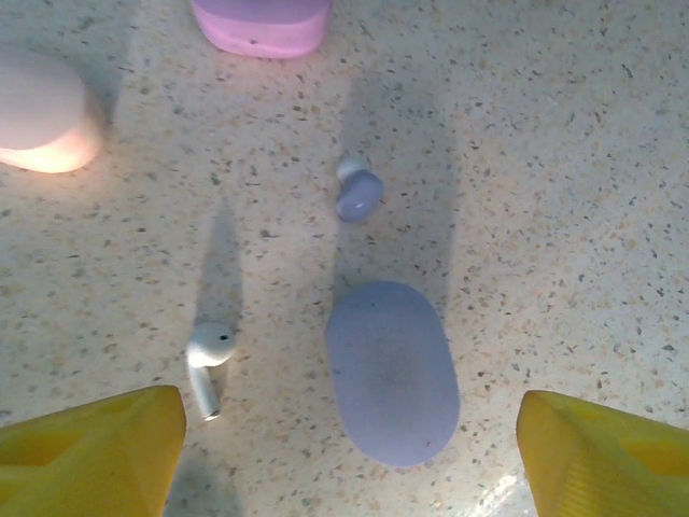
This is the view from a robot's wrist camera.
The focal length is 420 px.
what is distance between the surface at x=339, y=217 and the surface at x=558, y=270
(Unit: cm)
Estimated: 9.4 centimeters.
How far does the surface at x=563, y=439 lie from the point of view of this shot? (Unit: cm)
7.2 centimeters or so.
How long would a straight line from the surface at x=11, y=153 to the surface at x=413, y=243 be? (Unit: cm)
About 15.2 centimeters apart.
